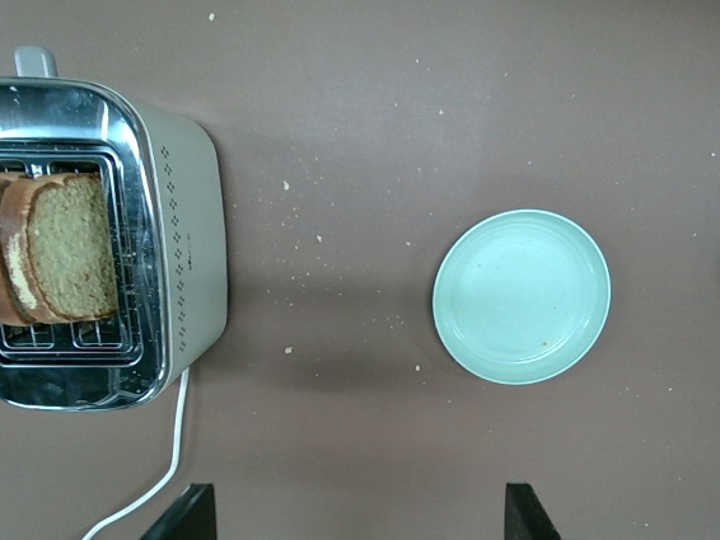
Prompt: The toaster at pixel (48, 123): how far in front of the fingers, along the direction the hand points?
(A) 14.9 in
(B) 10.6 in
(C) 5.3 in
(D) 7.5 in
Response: (D) 7.5 in

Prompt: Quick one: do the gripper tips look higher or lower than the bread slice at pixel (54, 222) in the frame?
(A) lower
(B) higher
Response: (A) lower

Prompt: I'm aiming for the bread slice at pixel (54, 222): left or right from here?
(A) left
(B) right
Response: (A) left

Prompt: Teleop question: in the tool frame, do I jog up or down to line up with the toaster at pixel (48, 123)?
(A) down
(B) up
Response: (B) up

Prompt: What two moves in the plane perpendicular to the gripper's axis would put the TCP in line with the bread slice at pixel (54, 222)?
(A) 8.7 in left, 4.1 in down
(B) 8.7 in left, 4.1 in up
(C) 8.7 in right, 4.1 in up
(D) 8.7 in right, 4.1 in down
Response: (B) 8.7 in left, 4.1 in up

